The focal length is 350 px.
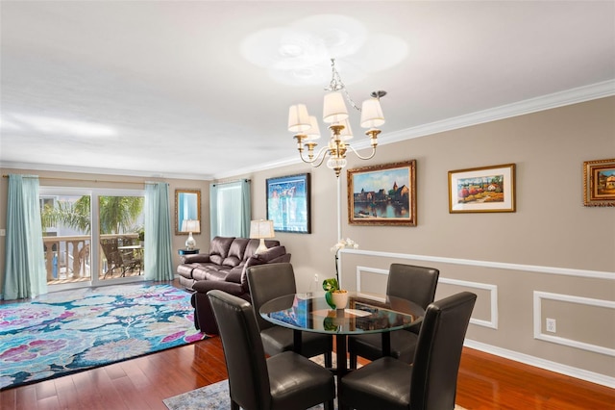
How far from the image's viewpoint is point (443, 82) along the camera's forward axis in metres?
2.69

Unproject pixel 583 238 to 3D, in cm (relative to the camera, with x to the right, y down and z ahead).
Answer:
(229, 27, 293)

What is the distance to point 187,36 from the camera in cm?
194

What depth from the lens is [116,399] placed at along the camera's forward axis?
106 inches

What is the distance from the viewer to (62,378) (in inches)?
120

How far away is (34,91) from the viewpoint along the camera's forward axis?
2.73 metres

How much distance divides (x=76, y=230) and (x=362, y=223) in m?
5.69

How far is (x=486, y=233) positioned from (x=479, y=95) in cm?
136

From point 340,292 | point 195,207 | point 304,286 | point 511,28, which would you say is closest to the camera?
point 511,28

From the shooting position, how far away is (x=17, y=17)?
1.72 metres

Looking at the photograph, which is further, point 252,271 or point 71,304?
point 71,304

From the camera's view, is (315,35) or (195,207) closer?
(315,35)

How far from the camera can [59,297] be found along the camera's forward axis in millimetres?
6016

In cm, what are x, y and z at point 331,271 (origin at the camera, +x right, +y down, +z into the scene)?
(35, 100, 529)

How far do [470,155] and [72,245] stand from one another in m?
7.17

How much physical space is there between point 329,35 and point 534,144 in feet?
7.71

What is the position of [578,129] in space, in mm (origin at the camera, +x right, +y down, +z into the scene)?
(2271, -631, 2953)

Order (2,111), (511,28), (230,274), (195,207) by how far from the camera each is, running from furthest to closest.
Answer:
(195,207)
(230,274)
(2,111)
(511,28)

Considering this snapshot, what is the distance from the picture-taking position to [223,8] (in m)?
1.68

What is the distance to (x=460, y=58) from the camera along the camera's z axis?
228cm

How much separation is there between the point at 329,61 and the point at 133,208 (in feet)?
21.7

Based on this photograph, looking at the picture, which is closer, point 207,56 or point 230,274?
point 207,56

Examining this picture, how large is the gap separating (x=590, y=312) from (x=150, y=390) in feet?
11.9
